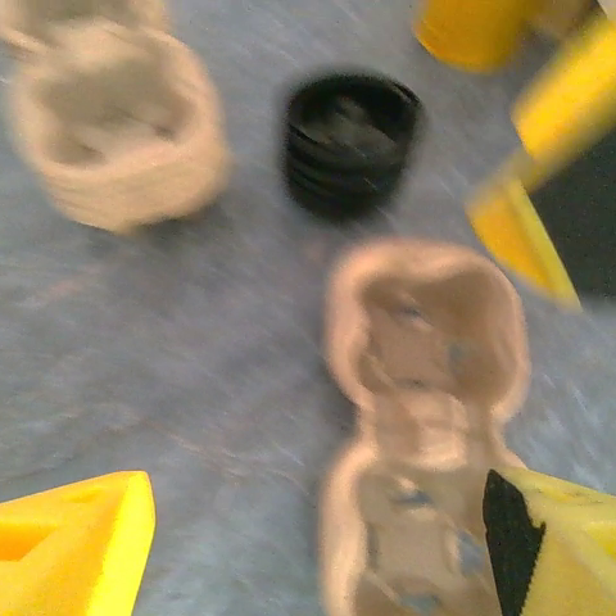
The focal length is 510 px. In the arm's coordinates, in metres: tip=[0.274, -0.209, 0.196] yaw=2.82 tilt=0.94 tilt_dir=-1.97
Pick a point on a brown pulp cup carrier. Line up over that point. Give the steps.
Brown pulp cup carrier: pixel (114, 112)
Where the gripper would land: (283, 545)
Error right in the image ~ -0.112 m
Error up in the image ~ 0.248 m
Image right, in the arm's axes = (cos(yaw), sin(yaw)) = (cos(2.82), sin(2.82)) = (-0.949, 0.316)
Image up, in the arm's axes = (-sin(yaw), cos(yaw)) = (-0.316, -0.949)
Move = error right * image right + error up * image up = -0.112 * (-0.949, 0.316) + 0.248 * (-0.316, -0.949) = (0.028, -0.271) m
Goal = tip + move = (0.274, -0.209) + (0.028, -0.271) = (0.302, -0.480) m
Length of the move = sqrt(0.028**2 + (-0.271)**2) = 0.272 m
Lined up before moving (within 0.02 m)? 0.272 >= 0.02, so no
